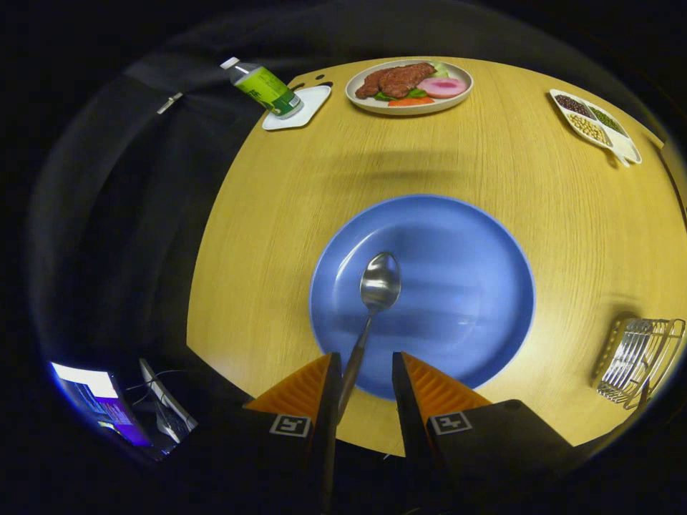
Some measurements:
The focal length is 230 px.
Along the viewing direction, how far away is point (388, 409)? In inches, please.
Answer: Point (388, 409) sits about 8.0 inches away.
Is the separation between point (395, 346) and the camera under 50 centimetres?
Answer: yes
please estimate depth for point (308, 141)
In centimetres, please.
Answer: About 33.3 centimetres.
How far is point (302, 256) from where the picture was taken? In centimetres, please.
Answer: Point (302, 256) sits about 28.7 centimetres away.
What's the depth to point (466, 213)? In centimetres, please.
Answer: Somewhere near 18.9 centimetres.
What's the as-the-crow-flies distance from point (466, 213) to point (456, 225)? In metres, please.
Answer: Roughly 0.018 metres in a straight line.
